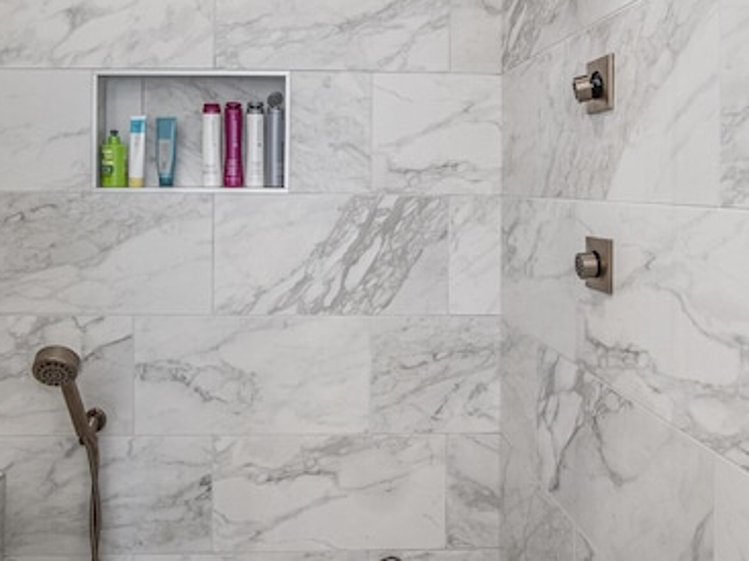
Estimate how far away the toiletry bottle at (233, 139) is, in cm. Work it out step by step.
Opposite edges: (233, 101), (233, 188)
Real size ≈ 19.6 cm
Size in the image = 188 - 101 = 87 px
Focal length ≈ 780 px
Depth = focal length × real size / size in the image = 780 × 19.6 / 87 = 175.7 cm
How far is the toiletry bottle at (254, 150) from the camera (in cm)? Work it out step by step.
Opposite edges: (255, 101), (255, 188)
Real size ≈ 19.7 cm
Size in the image = 188 - 101 = 87 px
Depth = focal length × real size / size in the image = 780 × 19.7 / 87 = 176.6 cm
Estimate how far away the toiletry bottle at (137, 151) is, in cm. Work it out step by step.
Opposite edges: (138, 115), (135, 188)
Real size ≈ 16.4 cm
Size in the image = √((138 - 135)² + (188 - 115)²) = 73 px
Depth = focal length × real size / size in the image = 780 × 16.4 / 73 = 175.2 cm
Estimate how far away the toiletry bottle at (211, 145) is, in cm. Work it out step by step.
Opposite edges: (213, 101), (212, 188)
Real size ≈ 19.6 cm
Size in the image = √((213 - 212)² + (188 - 101)²) = 87 px
Depth = focal length × real size / size in the image = 780 × 19.6 / 87 = 175.7 cm
